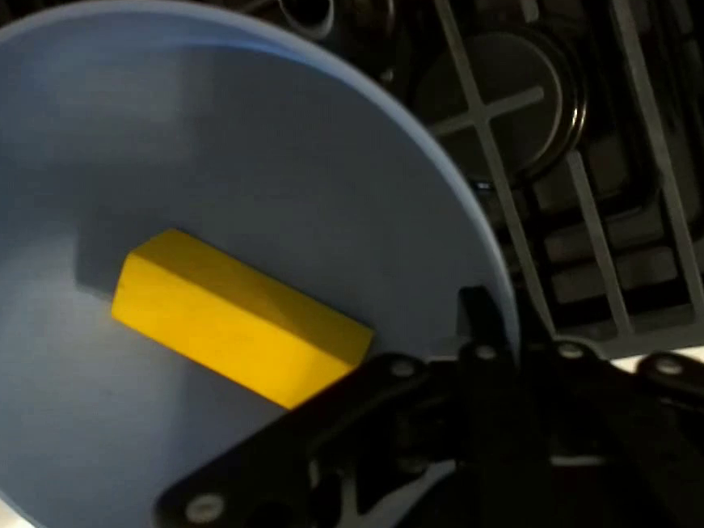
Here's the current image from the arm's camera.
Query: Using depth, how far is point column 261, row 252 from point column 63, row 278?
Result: Somewhere around 7.1 cm.
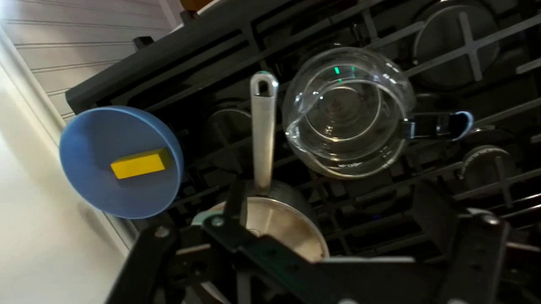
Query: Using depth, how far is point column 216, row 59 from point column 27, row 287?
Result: Somewhere around 40.8 cm.
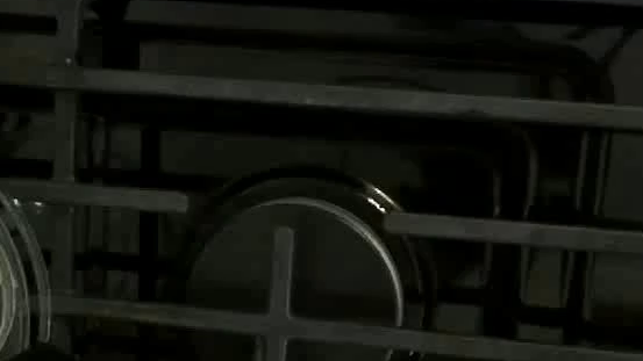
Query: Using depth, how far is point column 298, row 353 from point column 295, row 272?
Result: Somewhere around 4.0 cm.
